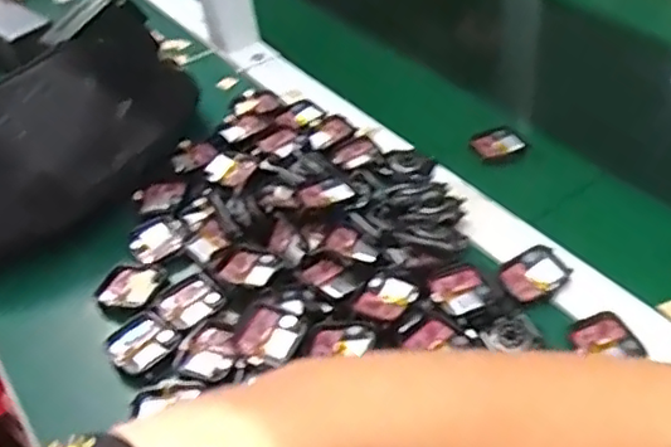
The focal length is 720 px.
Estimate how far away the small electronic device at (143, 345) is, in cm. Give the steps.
Edges: (118, 372), (172, 327)
Physical size ≈ 4.6 cm
Size in the image = √((172 - 118)² + (372 - 327)²) = 70 px
Distance = focal length × physical size / size in the image = 720 × 4.6 / 70 = 47.3 cm
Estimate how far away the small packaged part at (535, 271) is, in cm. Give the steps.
Edges: (506, 293), (561, 260)
Physical size ≈ 4.3 cm
Size in the image = √((561 - 506)² + (293 - 260)²) = 64 px
Distance = focal length × physical size / size in the image = 720 × 4.3 / 64 = 48.4 cm
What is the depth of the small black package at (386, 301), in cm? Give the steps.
Edges: (406, 276), (365, 318)
Physical size ≈ 3.8 cm
Size in the image = √((406 - 365)² + (318 - 276)²) = 59 px
Distance = focal length × physical size / size in the image = 720 × 3.8 / 59 = 46.4 cm
